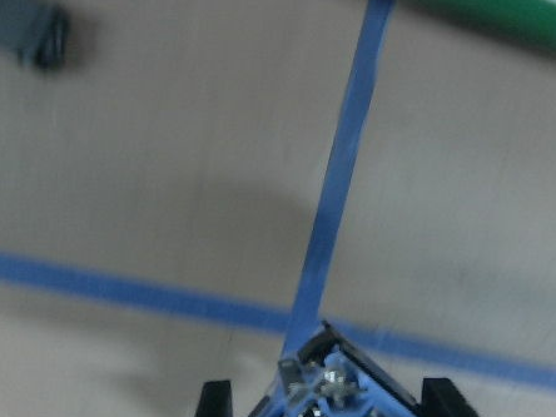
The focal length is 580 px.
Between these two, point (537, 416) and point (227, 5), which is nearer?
point (227, 5)

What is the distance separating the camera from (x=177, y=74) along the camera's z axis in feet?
0.68

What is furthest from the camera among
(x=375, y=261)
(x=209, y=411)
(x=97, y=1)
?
(x=375, y=261)

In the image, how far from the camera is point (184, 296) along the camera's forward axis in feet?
0.71

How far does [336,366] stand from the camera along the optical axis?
0.458 feet

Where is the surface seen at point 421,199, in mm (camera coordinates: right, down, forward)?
(55, -3, 223)

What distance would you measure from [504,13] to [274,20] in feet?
0.27

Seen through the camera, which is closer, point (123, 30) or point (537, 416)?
point (123, 30)

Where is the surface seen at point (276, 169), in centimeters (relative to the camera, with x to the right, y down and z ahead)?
(-0.1, -1.4, 21.5)

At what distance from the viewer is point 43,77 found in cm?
20.2

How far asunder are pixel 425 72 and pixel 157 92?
0.10 meters

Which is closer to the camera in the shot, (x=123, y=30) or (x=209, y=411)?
(x=209, y=411)

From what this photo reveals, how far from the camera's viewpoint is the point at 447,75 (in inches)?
8.57

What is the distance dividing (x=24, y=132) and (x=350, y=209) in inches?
4.73

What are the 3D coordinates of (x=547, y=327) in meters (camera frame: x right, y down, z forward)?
(0.110, 0.048, 0.236)

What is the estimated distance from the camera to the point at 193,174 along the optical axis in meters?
0.21

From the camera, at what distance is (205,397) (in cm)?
14.0

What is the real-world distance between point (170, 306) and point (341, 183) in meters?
0.08

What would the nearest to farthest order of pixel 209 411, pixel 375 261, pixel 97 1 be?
pixel 209 411
pixel 97 1
pixel 375 261

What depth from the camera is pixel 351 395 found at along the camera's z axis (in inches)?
5.48

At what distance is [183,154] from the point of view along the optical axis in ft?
0.69

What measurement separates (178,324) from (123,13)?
114mm

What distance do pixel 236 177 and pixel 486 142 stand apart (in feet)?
0.32
